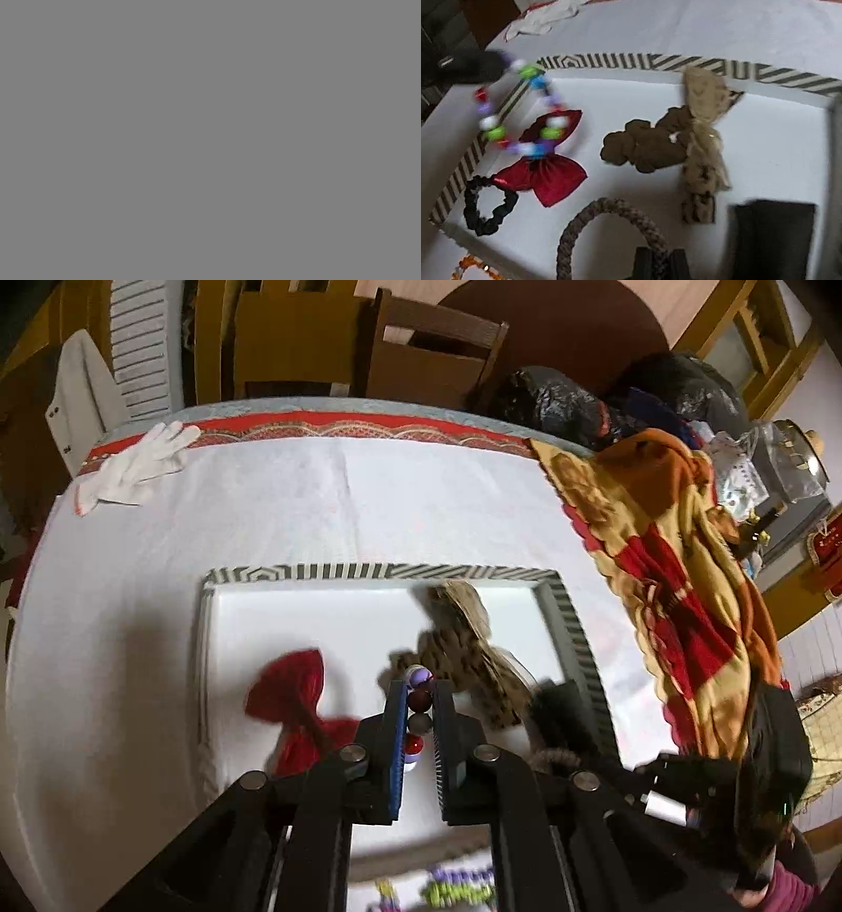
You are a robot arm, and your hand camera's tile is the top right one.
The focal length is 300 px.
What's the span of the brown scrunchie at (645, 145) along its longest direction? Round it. 0.07m
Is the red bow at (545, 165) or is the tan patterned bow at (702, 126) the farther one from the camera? the red bow
